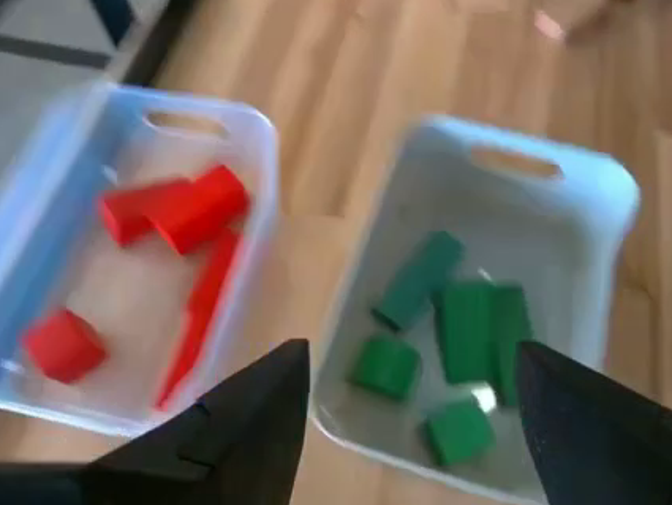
What would you say the width of the green block at 424,273 is? Answer in a sentence.
=> It's about 2.5 cm across.
Need depth of the red cube at 62,342 from the camera. Tell me briefly.
=> Estimated at 29.5 cm.
